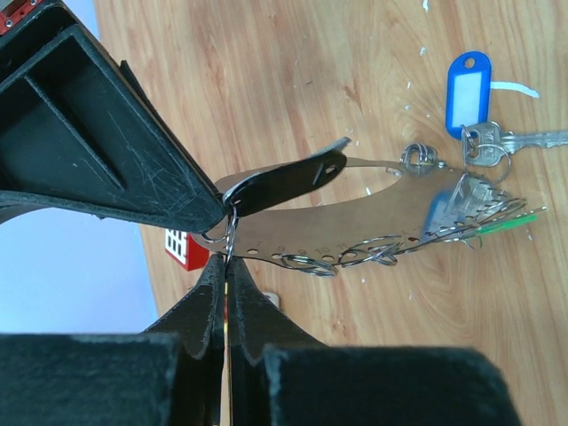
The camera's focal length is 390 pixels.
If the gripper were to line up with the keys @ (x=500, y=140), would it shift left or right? Right.
